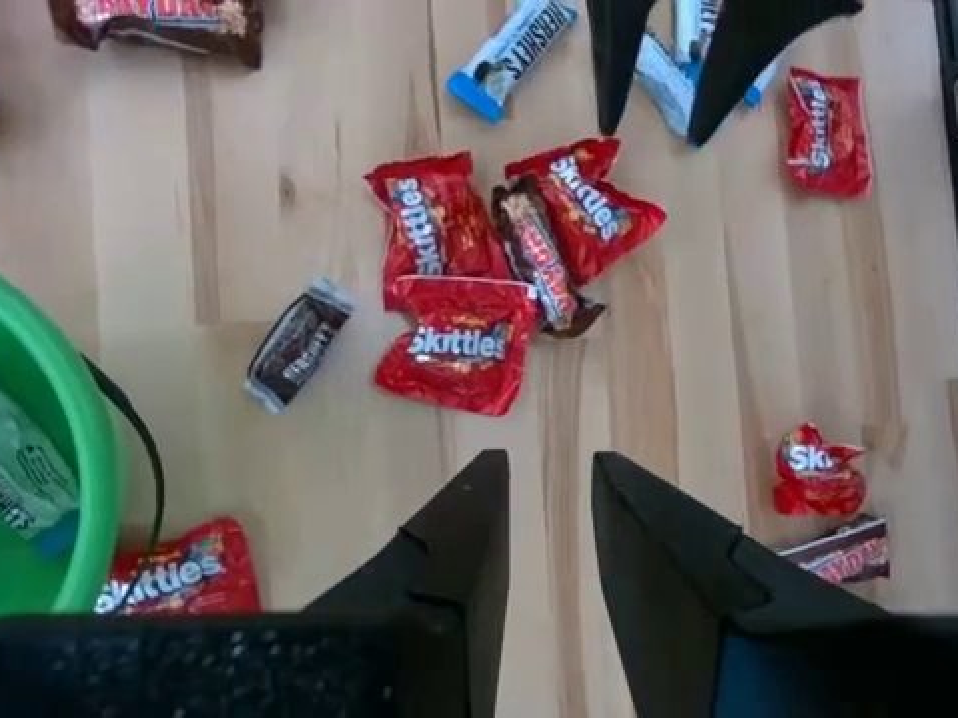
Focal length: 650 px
Suppose a toss meant for the red packet seen at (x=168, y=579) hit the pale blue wrapper seen at (x=2, y=459) instead. Did it go wide to the right or left of the target, as seen by the camera?
left
To back off from the red packet seen at (x=168, y=579), should the gripper head left or right in the camera's view?
right
Suppose the wrist-camera picture is spun 180 degrees. Of the pale blue wrapper seen at (x=2, y=459) or the red packet seen at (x=168, y=579), which ends up closer to the image's bottom?
the pale blue wrapper
